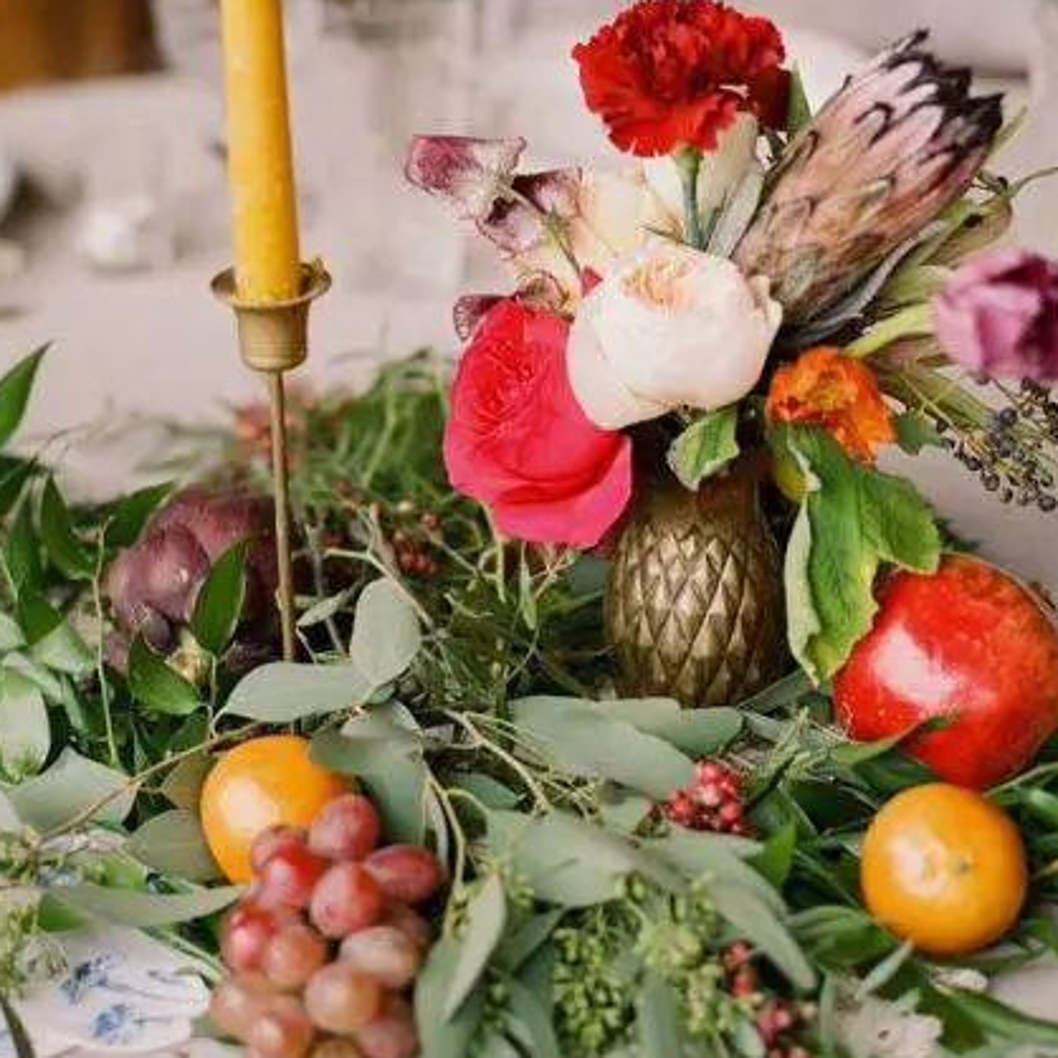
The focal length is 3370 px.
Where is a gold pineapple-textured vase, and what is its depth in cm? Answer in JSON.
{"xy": [694, 591], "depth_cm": 121.7}
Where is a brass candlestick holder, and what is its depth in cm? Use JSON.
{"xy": [274, 363], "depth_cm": 115.4}
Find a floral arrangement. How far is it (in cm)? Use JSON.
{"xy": [758, 310], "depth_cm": 115.3}
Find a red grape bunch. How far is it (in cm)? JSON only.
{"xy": [325, 960], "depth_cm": 108.1}
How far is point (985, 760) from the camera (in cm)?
118.5
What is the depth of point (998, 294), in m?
1.055
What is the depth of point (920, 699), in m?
1.186
